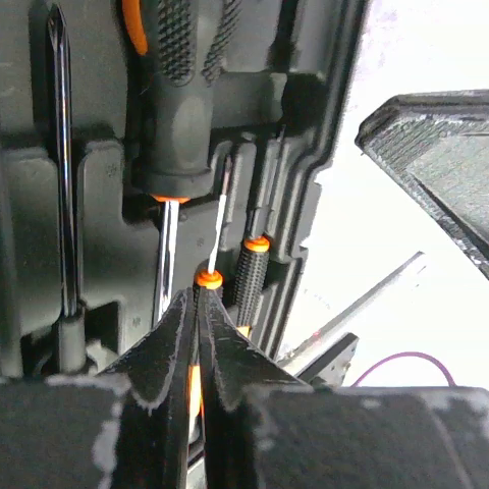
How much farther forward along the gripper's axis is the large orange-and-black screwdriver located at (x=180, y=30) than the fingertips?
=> approx. 3.3 cm
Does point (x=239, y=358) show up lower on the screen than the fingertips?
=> yes
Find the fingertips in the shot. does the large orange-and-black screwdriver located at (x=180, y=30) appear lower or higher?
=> higher
